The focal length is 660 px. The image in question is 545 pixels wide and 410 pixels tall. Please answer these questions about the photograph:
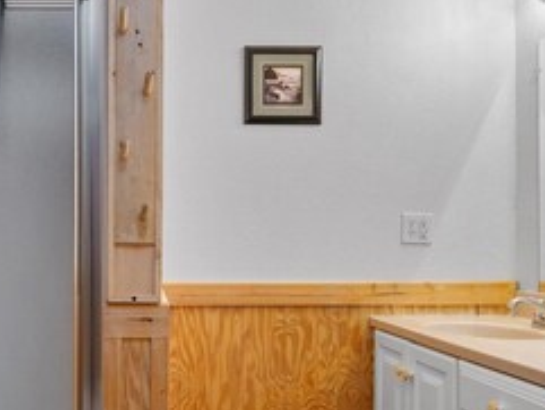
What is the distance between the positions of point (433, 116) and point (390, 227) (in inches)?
19.0

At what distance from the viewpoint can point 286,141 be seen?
109 inches

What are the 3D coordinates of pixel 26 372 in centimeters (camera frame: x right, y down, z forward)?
(-67, 46, 168)

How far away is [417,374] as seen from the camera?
227 centimetres

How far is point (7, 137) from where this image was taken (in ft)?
5.61

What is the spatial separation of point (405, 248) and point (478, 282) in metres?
0.33

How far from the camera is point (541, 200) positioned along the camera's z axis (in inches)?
110

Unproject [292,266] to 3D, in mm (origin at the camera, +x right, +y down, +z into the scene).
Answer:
(69, 254, 2746)

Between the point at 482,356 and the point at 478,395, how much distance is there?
109mm

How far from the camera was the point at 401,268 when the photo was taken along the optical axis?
2.84 metres

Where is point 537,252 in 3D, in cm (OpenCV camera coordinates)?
(100, 20, 281)

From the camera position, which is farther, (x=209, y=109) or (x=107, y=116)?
(x=209, y=109)

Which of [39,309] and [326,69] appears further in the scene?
[326,69]

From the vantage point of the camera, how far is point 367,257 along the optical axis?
2812 mm

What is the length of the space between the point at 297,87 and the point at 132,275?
1394 mm

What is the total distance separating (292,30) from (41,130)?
54.2 inches

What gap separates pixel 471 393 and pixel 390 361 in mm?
599

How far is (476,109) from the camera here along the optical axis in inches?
116

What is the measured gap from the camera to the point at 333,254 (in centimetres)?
279

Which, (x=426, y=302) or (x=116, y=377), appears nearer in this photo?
(x=116, y=377)

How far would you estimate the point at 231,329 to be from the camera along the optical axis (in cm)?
266
